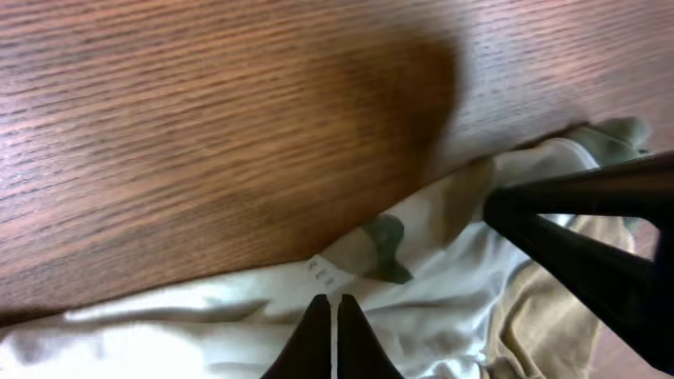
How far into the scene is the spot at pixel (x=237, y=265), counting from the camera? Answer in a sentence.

The camera sees the spot at pixel (x=237, y=265) at a depth of 12.5 cm.

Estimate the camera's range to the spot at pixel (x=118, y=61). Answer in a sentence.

The z-distance from the camera to the spot at pixel (x=118, y=61) is 9.9 cm.

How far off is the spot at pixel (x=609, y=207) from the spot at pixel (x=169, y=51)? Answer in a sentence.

The spot at pixel (x=169, y=51) and the spot at pixel (x=609, y=207) are 14.6 cm apart.

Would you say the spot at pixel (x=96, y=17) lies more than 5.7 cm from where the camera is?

yes

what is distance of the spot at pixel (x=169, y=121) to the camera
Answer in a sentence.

In camera coordinates, the spot at pixel (x=169, y=121) has a depth of 10.7 cm.

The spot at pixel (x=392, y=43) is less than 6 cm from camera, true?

no

